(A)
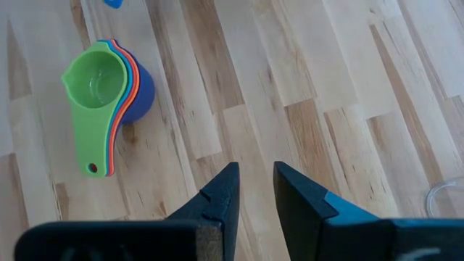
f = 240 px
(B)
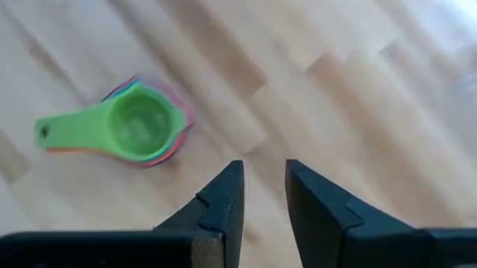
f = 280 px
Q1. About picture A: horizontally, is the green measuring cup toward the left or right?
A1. left

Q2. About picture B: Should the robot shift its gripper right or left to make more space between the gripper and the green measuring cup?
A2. right

